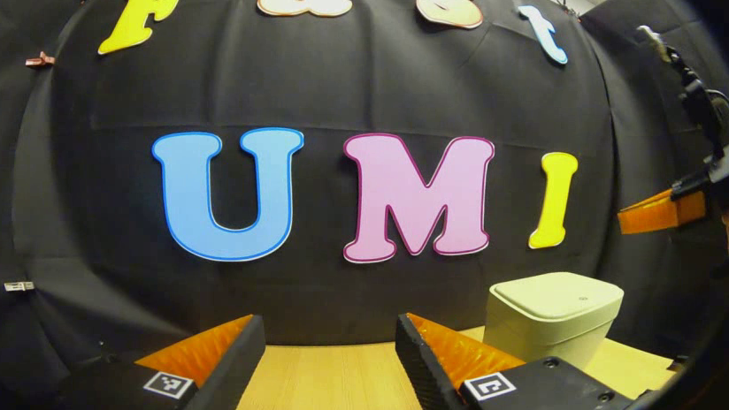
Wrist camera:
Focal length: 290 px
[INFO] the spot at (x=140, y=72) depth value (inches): 15.3
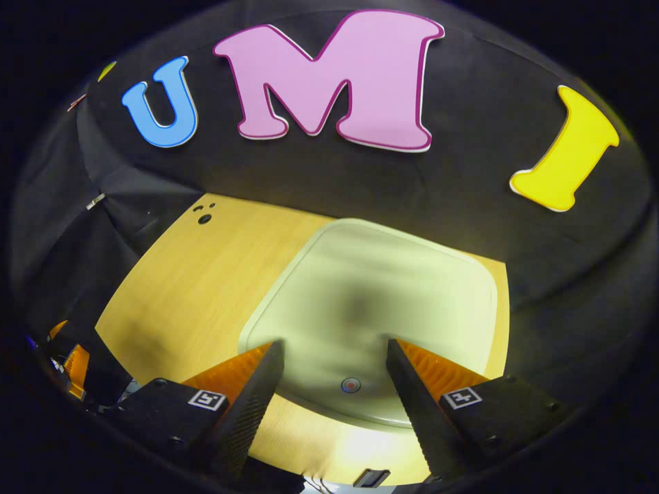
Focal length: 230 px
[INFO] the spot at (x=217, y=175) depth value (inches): 23.2
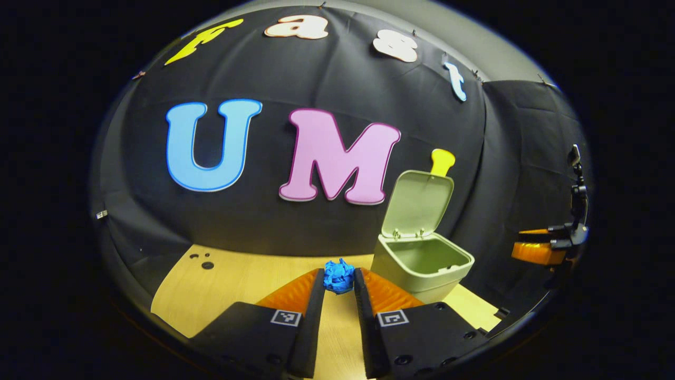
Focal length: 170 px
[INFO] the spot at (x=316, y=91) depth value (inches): 14.6
